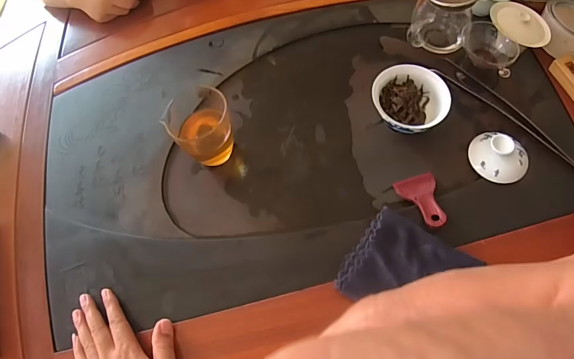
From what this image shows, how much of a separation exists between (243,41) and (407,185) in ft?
1.044

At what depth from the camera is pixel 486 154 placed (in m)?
0.448

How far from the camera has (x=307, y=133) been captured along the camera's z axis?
507 millimetres

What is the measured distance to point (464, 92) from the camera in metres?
0.506

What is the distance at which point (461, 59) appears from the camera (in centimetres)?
52.9

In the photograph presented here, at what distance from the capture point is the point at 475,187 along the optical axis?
0.446 m

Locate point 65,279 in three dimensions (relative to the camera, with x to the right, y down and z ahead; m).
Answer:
(-0.290, 0.112, 0.458)

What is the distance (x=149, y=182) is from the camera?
50.3 cm

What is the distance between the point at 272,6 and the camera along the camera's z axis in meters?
0.599

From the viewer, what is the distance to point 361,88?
1.730 feet

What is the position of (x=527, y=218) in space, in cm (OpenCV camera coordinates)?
(26.8, 3.6, 39.8)

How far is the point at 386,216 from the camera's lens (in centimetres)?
43.0

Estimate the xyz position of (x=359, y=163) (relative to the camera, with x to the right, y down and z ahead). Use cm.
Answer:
(8.6, -2.0, 48.7)
